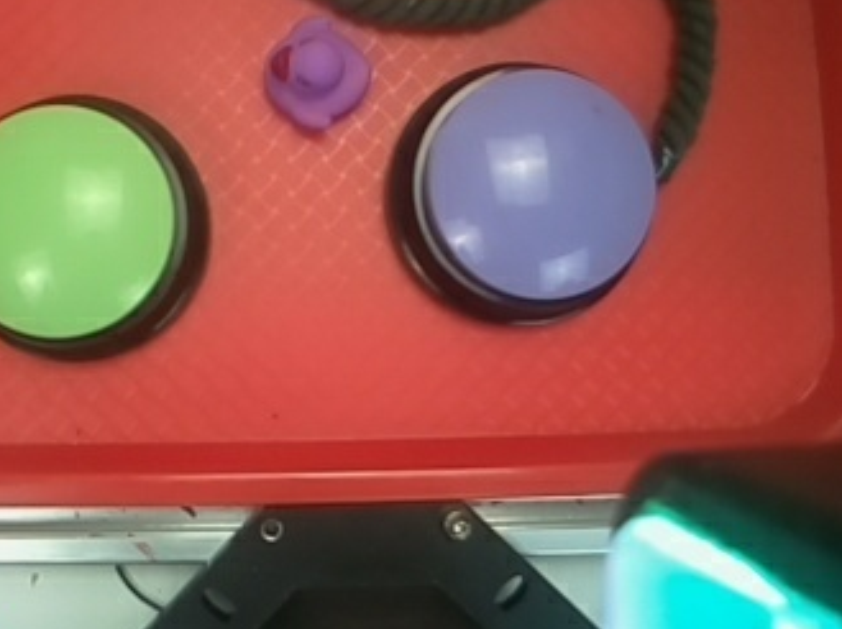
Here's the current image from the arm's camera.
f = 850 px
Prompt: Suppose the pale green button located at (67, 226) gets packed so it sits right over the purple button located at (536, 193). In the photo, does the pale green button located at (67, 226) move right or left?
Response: right

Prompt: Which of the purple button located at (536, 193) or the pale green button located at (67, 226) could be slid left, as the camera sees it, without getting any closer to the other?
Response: the pale green button

